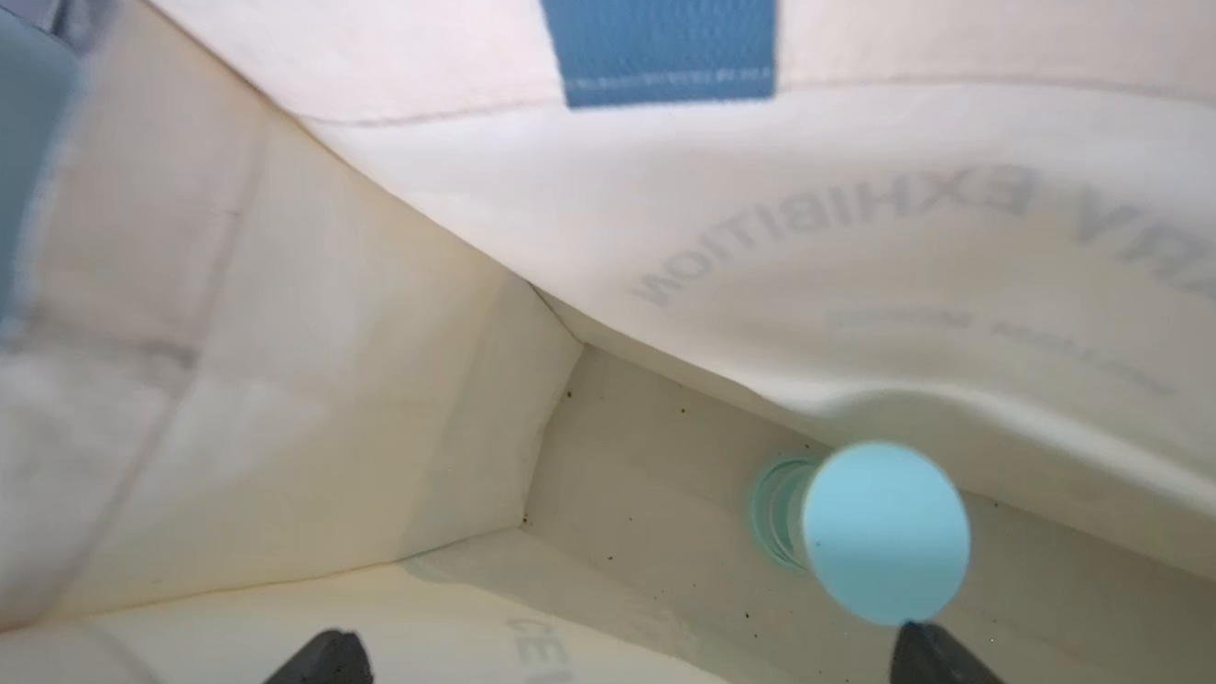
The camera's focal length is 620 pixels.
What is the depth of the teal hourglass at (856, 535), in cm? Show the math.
True size ≈ 4.3 cm
Endpoints: (822, 586), (914, 451)
Size in pixels = √((914 - 822)² + (586 - 451)²) = 163 px
Distance from the camera = focal length × true size / size in pixels = 620 × 4.3 / 163 = 16.4 cm
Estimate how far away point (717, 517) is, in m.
0.271
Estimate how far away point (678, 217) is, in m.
0.134
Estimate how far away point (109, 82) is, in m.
0.101
